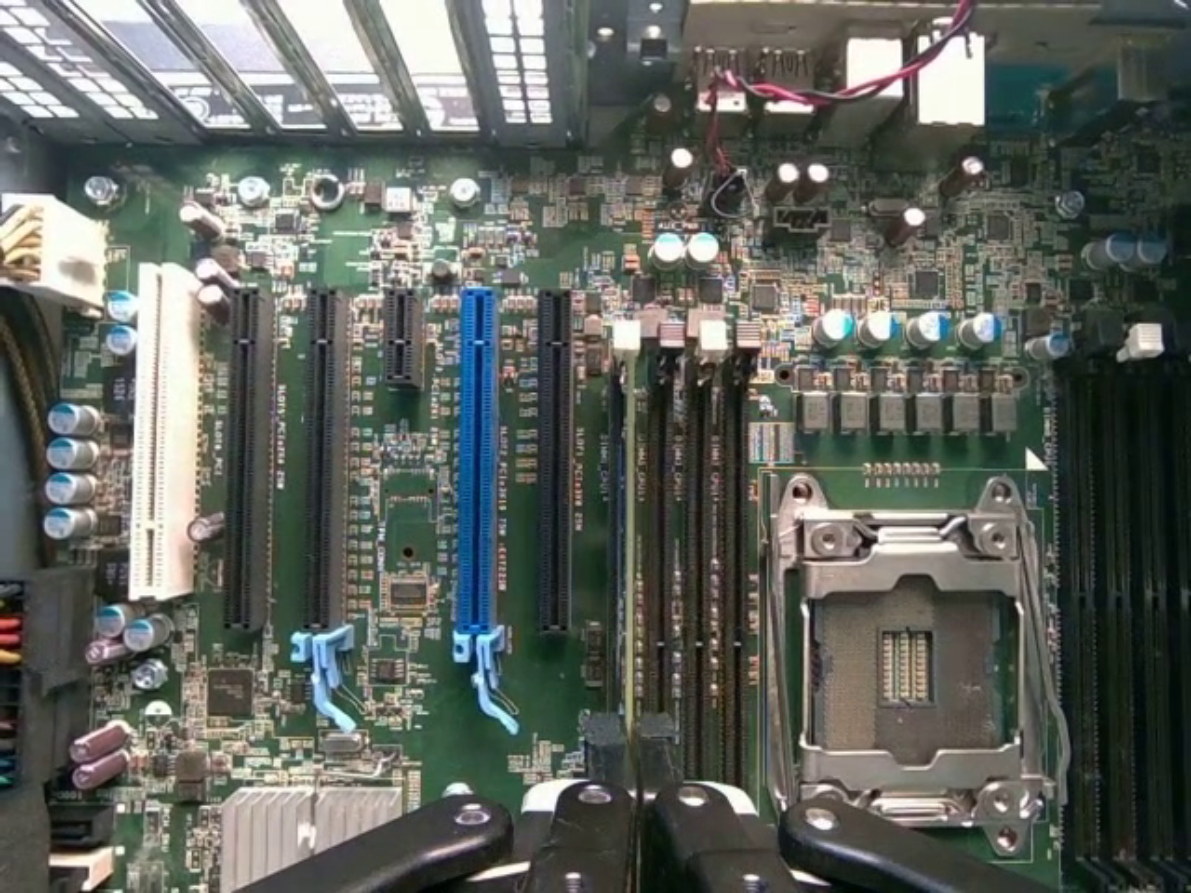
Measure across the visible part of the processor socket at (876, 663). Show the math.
True size: about 7.9 cm
Edge pixels: (767, 662), (1052, 667)
Size in pixels = sqrt((1052 - 767)^2 + (667 - 662)^2) = 285 px
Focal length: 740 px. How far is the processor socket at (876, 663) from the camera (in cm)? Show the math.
Depth = focal length * true size / size in pixels = 740 * 7.9 / 285 = 20.5 cm
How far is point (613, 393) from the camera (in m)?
0.20
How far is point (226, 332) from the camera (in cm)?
20.2
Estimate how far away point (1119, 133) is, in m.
0.21
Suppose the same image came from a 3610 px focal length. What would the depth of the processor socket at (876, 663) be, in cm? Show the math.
Depth = focal length * true size / size in pixels = 3610 * 7.9 / 285 = 100.1 cm
